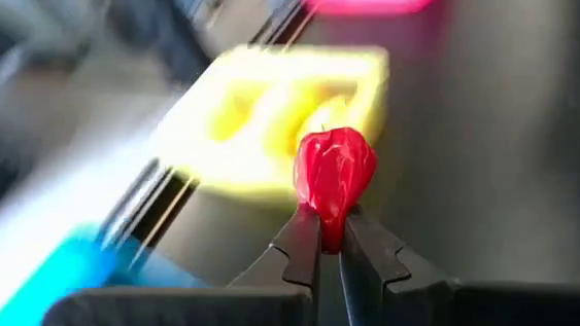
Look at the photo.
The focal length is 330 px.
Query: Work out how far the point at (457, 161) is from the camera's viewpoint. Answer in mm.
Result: 259 mm
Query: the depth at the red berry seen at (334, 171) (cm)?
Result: 9.7 cm
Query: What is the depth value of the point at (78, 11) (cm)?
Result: 287.7 cm
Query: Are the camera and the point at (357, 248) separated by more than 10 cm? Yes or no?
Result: No
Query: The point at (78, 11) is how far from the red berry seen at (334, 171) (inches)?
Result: 140.4 in
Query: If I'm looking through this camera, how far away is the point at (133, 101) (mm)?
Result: 2362 mm
